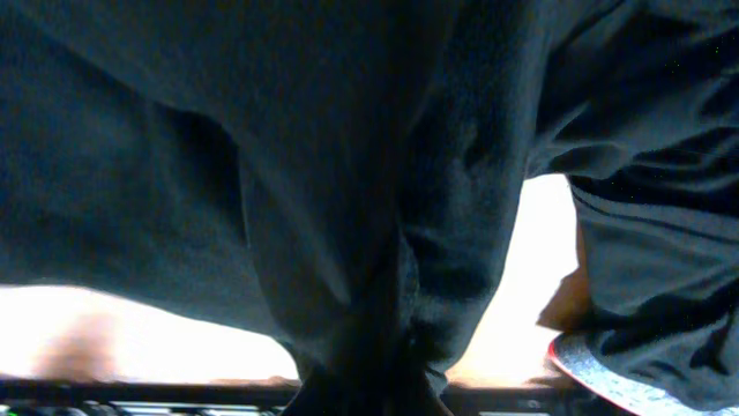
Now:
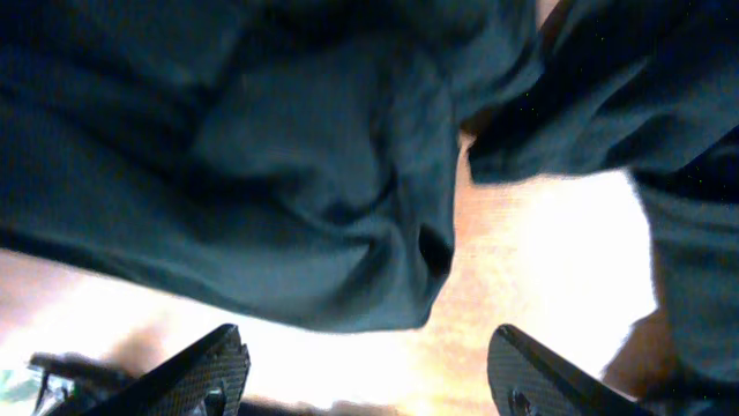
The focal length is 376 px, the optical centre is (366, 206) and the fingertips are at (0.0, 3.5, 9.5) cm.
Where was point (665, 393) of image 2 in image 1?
[582, 326]
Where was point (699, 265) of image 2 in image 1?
[611, 241]
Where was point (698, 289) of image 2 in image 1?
[609, 256]
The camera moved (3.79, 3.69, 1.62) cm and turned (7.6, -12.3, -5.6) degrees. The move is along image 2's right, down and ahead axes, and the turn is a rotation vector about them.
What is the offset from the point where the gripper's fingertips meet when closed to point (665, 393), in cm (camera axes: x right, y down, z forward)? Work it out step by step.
In image 1: (582, 326)
Lens distortion: small
Without the rotation = (582, 326) rotated by (-7.6, 12.3, 5.6) degrees = (707, 441)
Parallax in y = 441 − 393 = 48 px
Pixels from centre = 441 − 206 = 235 px
Depth = (focal length × move down − pixels from centre × move ahead) ÷ parallax = (376 × 3.69 − 235 × 1.62) ÷ 48 = (1387.44 − 380.7) ÷ 48 = 1006.74 ÷ 48 = 21.0 cm
Right of the camera ≈ 16.9 cm
Down from the camera ≈ 10.6 cm
From the fingertips = (right, down, depth) − fingertips = (16.9, 10.6, 21.0) − (0.0, 3.5, 9.5) = (16.9, 7.1, 11.5) cm
If I closed now, would that point be between the fingertips? no
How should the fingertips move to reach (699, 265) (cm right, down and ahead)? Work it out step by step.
In image 1: (611, 241)
Lens distortion: small
Without the rotation = (611, 241) rotated by (-7.6, 12.3, 5.6) degrees = (749, 338)
Parallax in y = 338 − 265 = 73 px
Pixels from centre = 338 − 206 = 132 px
Depth = (focal length × move down − pixels from centre × move ahead) ÷ parallax = (376 × 3.69 − 132 × 1.62) ÷ 73 = (1387.44 − 213.84) ÷ 73 = 1173.6 ÷ 73 = 16.1 cm
Right of the camera ≈ 14.4 cm
Down from the camera ≈ 2.6 cm
From the fingertips = (right, down, depth) − fingertips = (14.4, 2.6, 16.1) − (0.0, 3.5, 9.5) = (14.4, -0.9, 6.6) cm
If I closed now, would that point be between the fingertips? no
